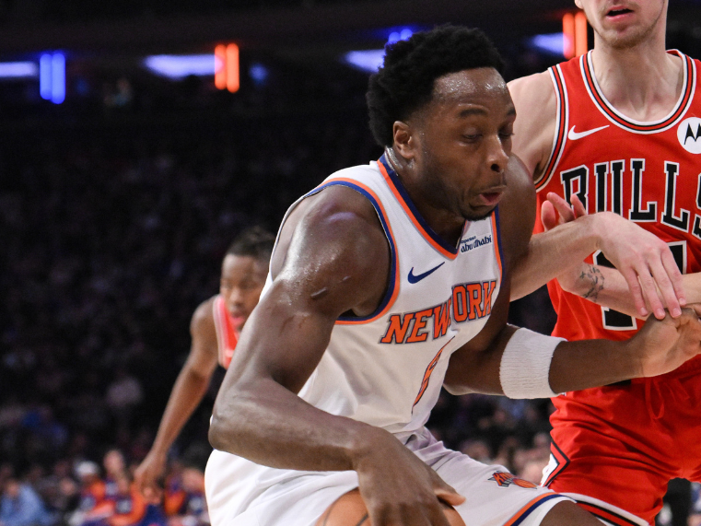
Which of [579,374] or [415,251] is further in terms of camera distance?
[579,374]

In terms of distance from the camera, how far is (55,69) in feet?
75.3

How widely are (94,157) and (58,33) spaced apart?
306 centimetres

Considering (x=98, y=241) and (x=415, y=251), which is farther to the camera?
(x=98, y=241)

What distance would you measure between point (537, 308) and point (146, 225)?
841 cm

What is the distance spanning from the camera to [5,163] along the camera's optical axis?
2535 cm

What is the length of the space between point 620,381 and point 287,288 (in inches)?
54.0

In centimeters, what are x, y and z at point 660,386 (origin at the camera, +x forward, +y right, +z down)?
(368, 92, 37)

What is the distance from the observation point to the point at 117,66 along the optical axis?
2475 cm

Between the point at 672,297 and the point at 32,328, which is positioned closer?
the point at 672,297

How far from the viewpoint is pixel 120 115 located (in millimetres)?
25116

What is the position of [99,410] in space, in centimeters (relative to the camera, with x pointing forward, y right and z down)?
(1934, -380, 224)

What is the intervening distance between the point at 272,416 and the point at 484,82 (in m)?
1.00

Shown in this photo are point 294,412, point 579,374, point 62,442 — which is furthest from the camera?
point 62,442

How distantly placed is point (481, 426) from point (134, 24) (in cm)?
1119

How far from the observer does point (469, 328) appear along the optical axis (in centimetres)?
326

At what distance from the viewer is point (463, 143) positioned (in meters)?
2.95

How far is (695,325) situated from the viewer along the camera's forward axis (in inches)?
130

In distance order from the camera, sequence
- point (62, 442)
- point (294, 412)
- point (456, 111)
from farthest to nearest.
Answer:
point (62, 442)
point (456, 111)
point (294, 412)

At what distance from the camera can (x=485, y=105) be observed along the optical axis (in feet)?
9.67

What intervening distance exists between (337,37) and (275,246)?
1868 cm

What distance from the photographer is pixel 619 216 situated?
3499 millimetres

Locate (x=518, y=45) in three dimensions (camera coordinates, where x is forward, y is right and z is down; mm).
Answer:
(22490, 3004, -3896)
